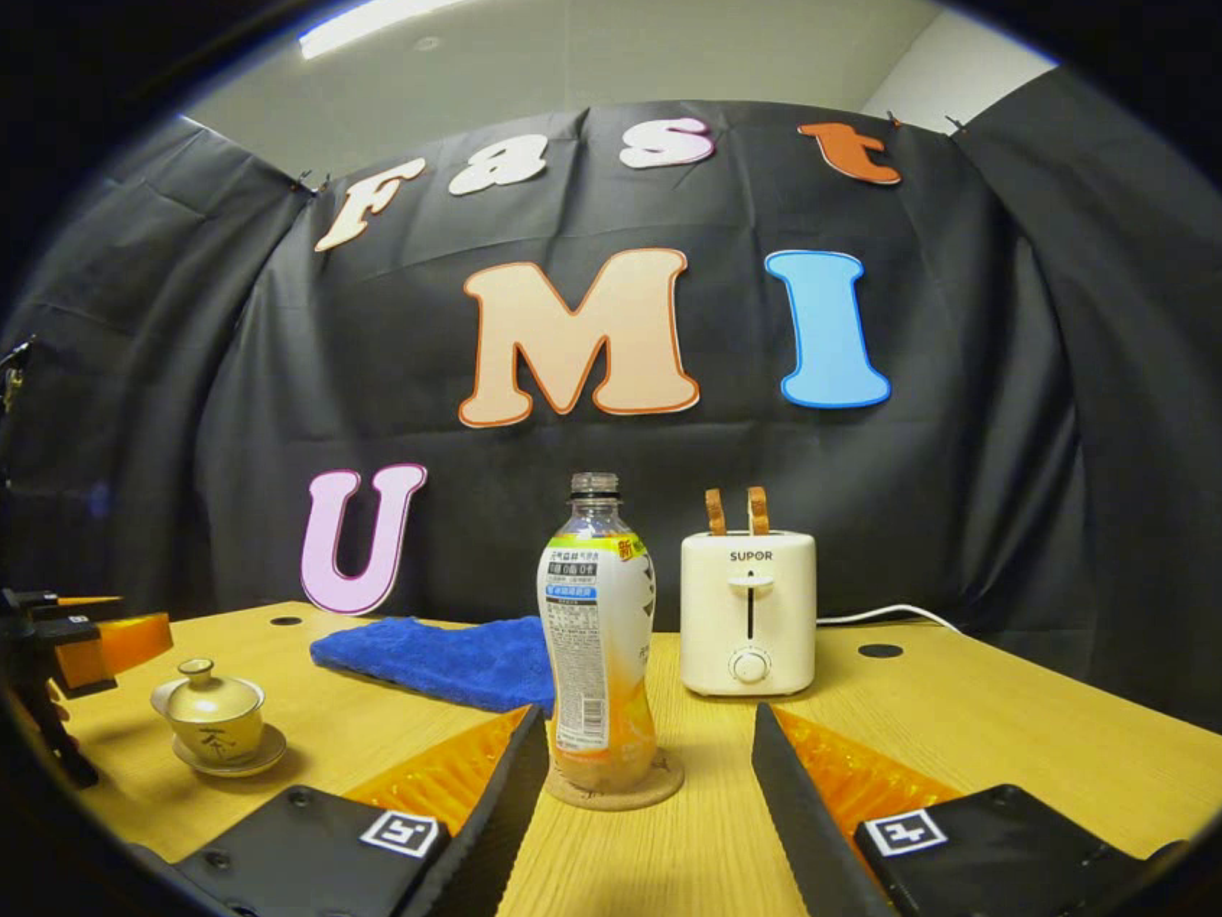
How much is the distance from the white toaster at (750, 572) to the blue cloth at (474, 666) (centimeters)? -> Best guess: 29.1 centimeters.
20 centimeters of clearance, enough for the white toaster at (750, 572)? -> yep
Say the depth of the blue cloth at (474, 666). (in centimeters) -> Estimated at 41.6 centimeters.
